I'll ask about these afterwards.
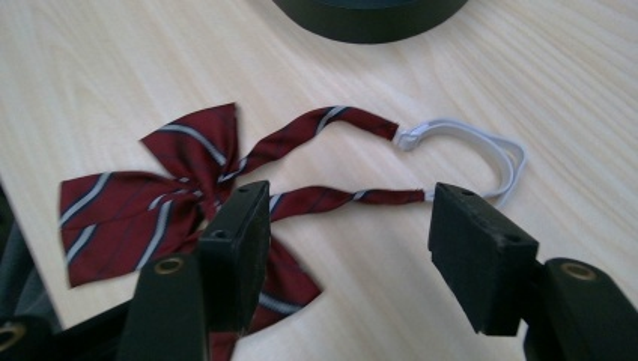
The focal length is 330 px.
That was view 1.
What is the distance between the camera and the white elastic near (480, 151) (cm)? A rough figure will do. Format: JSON {"answer_cm": 18}
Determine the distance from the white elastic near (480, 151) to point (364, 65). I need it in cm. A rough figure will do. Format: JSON {"answer_cm": 8}
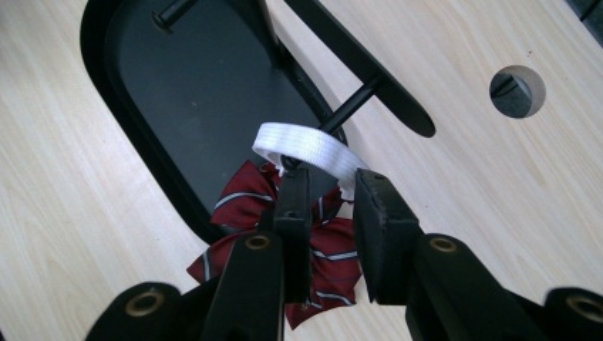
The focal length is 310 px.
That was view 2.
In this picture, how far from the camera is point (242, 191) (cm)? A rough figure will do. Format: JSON {"answer_cm": 25}
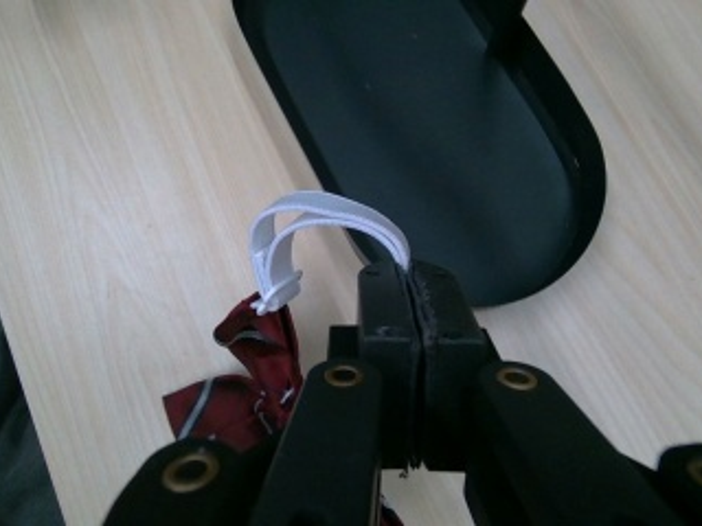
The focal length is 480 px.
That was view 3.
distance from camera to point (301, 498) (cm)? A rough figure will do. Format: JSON {"answer_cm": 5}
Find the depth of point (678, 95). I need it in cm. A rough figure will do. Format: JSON {"answer_cm": 31}
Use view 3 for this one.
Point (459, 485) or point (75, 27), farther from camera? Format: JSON {"answer": "point (75, 27)"}
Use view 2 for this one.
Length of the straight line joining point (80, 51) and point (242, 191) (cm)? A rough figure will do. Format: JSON {"answer_cm": 23}
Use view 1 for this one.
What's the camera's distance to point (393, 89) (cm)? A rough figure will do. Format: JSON {"answer_cm": 19}
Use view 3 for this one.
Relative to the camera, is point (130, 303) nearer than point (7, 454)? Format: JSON {"answer": true}
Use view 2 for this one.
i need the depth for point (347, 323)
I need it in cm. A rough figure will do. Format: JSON {"answer_cm": 27}
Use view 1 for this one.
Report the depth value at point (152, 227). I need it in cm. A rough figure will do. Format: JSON {"answer_cm": 18}
